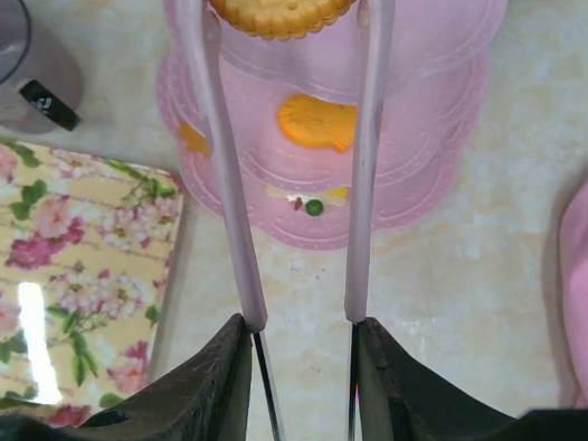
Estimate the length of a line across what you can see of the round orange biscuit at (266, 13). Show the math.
Real size ≈ 3.3 cm
Opposite edges: (218, 13), (343, 13)
Size in the image = 343 − 218 = 125 px
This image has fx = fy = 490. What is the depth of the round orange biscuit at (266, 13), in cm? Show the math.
Distance from the camera = focal length × real size / size in the image = 490 × 3.3 / 125 = 12.9 cm
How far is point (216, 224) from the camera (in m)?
0.40
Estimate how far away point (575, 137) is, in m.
0.42
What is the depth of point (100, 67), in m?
0.41
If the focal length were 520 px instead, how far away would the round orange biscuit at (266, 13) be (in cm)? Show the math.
Distance from the camera = focal length × real size / size in the image = 520 × 3.3 / 125 = 13.7 cm
